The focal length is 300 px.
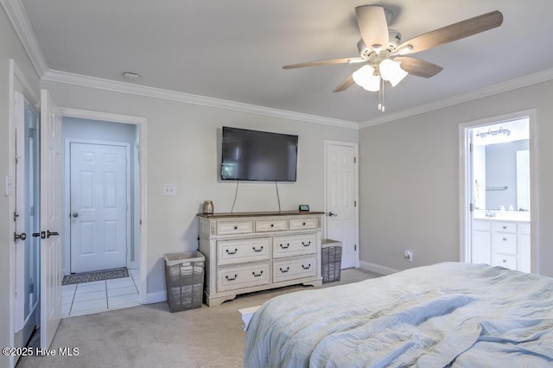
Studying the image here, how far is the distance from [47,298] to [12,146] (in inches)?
46.4

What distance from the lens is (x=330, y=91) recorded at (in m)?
3.35

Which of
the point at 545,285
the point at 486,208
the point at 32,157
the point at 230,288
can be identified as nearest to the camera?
the point at 545,285

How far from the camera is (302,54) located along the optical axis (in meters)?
2.46

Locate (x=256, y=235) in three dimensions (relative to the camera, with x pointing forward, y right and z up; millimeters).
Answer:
(3438, -235, -595)

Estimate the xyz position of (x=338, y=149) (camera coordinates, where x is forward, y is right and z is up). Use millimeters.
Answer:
(4723, 982, 556)

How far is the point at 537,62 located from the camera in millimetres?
2623

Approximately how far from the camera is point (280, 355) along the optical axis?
1.21 meters

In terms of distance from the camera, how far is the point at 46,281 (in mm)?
2242

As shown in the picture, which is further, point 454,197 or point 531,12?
point 454,197

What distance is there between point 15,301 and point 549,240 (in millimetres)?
4390

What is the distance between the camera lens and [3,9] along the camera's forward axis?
5.73 feet

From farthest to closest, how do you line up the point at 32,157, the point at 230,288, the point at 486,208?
the point at 486,208, the point at 230,288, the point at 32,157

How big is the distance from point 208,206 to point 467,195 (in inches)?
119

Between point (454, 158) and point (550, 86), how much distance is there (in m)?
1.09

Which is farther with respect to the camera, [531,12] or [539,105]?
[539,105]

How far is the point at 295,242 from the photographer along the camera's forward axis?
371cm

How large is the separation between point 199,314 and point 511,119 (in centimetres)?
378

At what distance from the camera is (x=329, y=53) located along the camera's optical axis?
7.98 feet

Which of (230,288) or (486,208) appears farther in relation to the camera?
(486,208)

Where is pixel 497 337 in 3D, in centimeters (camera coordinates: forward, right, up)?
(111, 82, -57)

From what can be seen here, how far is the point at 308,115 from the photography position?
14.4 feet

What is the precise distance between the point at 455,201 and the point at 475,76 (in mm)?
1437
